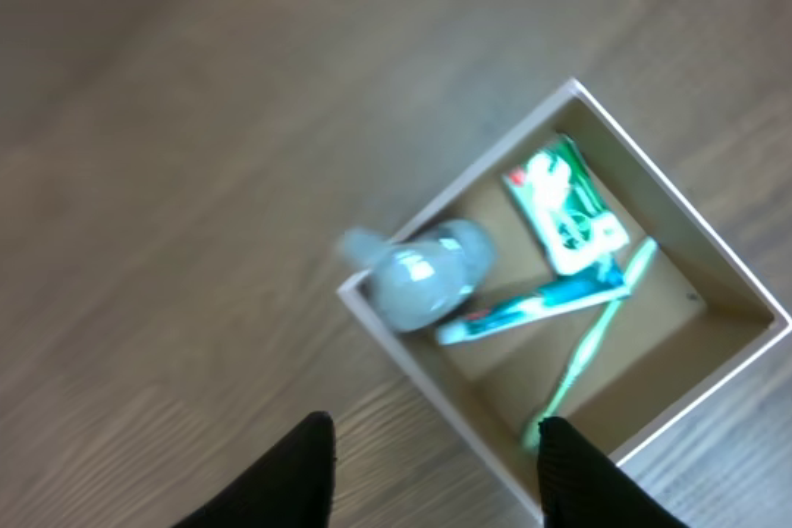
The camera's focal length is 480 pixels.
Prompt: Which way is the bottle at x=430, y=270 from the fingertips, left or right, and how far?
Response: About 0.4 centimeters left.

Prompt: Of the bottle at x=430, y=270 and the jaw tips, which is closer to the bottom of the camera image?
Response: The jaw tips are nearer the bottom of the camera image than the bottle at x=430, y=270.

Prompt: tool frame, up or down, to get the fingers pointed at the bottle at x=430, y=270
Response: The gripper should go down.

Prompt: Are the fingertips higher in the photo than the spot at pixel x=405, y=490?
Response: Yes.

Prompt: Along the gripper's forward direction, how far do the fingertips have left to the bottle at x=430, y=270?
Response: 12.9 centimeters in the pointing direction.

